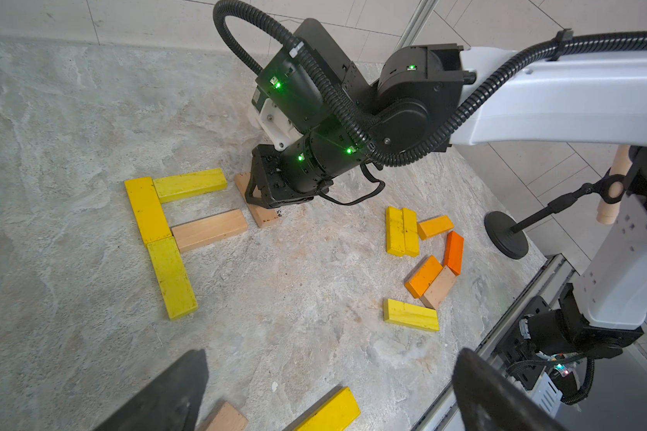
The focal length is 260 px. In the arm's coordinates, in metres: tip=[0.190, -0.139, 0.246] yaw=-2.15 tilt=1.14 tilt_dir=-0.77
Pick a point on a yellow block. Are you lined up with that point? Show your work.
Yellow block: at (176, 289)
Going straight down, the gripper lands at: (245, 393)
Offset right in the image ≈ -0.092 m
Offset up in the image ≈ 0.087 m
Image right, in the arm's axes = (cos(yaw), sin(yaw)) = (cos(-2.15), sin(-2.15)) = (-0.547, -0.837)
Image up, in the arm's axes = (-sin(yaw), cos(yaw)) = (0.837, -0.547)
Move = offset right × image right + offset up × image up = -0.092 × (-0.547, -0.837) + 0.087 × (0.837, -0.547) = (0.123, 0.029) m
Goal = tip + move = (0.190, -0.139) + (0.123, 0.029) = (0.313, -0.110) m
Distance to move = √(0.123² + 0.029²) = 0.126 m
Lined up (within 0.02 m)? 0.126 ≥ 0.02, so no
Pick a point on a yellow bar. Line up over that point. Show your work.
Yellow bar: at (181, 186)
Going straight down, the gripper lands at: (245, 393)
Offset right in the image ≈ -0.123 m
Offset up in the image ≈ 0.210 m
Image right, in the arm's axes = (cos(yaw), sin(yaw)) = (cos(-2.15), sin(-2.15)) = (-0.547, -0.837)
Image up, in the arm's axes = (-sin(yaw), cos(yaw)) = (0.837, -0.547)
Move = offset right × image right + offset up × image up = -0.123 × (-0.547, -0.837) + 0.210 × (0.837, -0.547) = (0.243, -0.012) m
Goal = tip + move = (0.190, -0.139) + (0.243, -0.012) = (0.433, -0.151) m
Distance to move = √(0.243² + (-0.012)²) = 0.243 m
Lined up before moving (within 0.02 m)? 0.243 ≥ 0.02, so no
